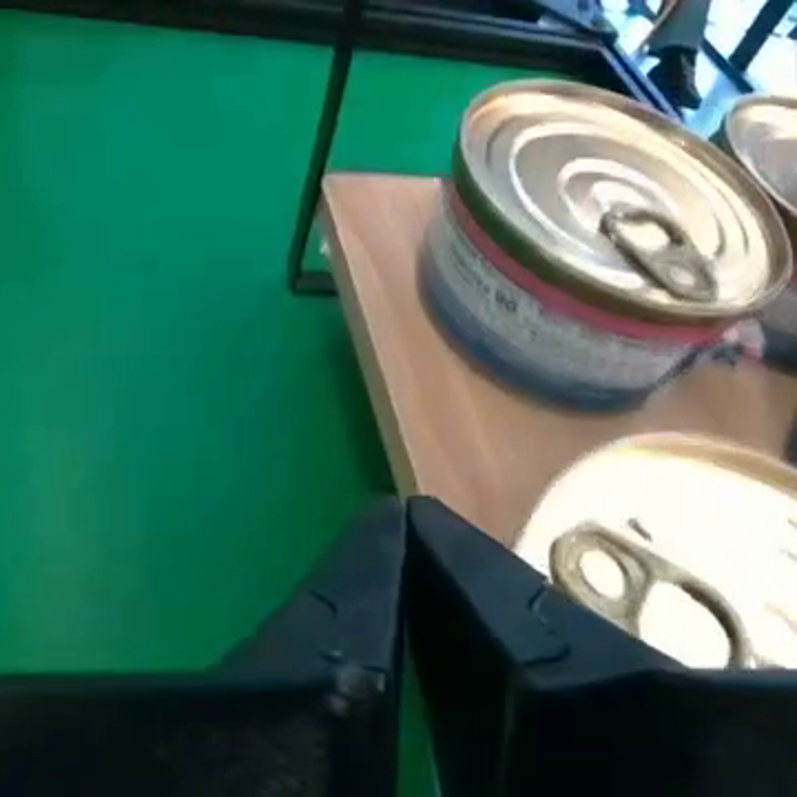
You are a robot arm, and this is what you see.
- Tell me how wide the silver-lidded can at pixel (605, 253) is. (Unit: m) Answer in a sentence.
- Width-wise, the silver-lidded can at pixel (605, 253) comes in at 0.071 m.
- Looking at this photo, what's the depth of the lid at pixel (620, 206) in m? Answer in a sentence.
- The range from the camera to the lid at pixel (620, 206) is 0.172 m.
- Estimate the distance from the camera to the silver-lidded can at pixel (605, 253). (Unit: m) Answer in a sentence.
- The range from the camera to the silver-lidded can at pixel (605, 253) is 0.159 m.
